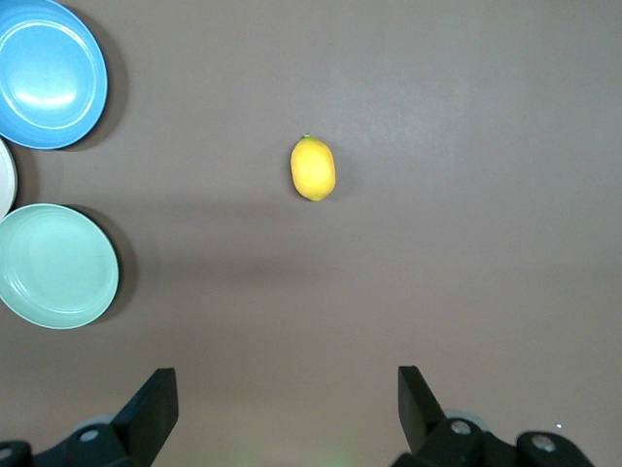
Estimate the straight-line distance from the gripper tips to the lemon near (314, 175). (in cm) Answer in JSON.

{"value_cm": 36.2}

